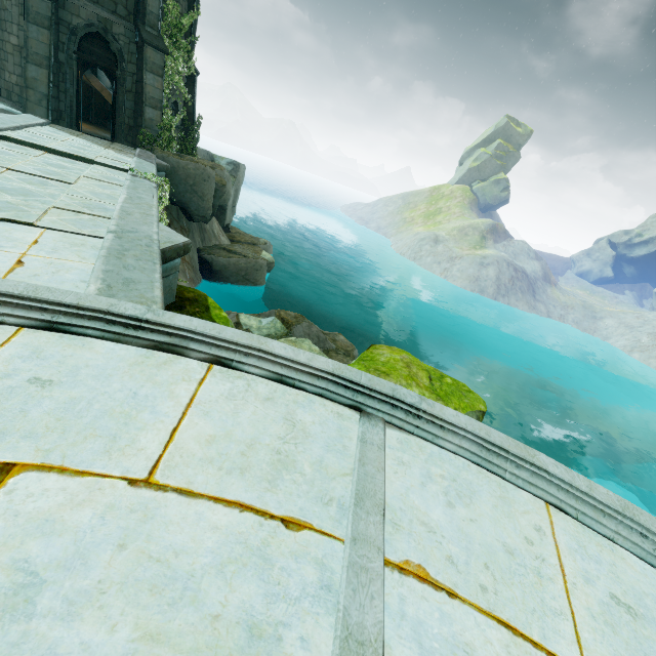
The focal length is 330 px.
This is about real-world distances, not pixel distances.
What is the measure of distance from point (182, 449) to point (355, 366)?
6463mm

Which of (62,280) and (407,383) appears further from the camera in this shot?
(407,383)

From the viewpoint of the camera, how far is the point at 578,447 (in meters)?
24.7

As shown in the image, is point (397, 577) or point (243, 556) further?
point (397, 577)

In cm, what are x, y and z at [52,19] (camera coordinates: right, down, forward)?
(-951, -1065, 1134)

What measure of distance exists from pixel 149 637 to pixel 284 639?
57cm

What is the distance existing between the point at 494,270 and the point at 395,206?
30.8m

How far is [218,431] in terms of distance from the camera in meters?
2.39

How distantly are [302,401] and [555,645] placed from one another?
2195 millimetres

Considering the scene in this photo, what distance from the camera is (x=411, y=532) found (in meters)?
2.17

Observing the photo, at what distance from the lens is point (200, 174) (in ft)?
47.7

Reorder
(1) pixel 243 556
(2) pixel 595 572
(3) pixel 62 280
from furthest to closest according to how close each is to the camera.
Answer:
(3) pixel 62 280 → (2) pixel 595 572 → (1) pixel 243 556

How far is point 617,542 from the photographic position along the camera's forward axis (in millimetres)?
2672

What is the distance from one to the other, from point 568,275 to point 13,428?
76.7 metres

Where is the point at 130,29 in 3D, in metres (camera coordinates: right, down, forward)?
(-7.53, -11.41, 12.52)

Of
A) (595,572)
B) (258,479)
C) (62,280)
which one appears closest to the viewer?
(258,479)

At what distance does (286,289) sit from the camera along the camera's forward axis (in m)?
37.0

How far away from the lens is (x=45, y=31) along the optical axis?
11.4 meters

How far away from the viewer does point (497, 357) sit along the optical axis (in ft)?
108

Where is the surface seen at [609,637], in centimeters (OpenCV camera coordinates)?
(170, 187, 198)

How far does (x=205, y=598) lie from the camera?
4.99 feet

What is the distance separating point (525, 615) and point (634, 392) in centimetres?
4209

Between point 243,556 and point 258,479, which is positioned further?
point 258,479
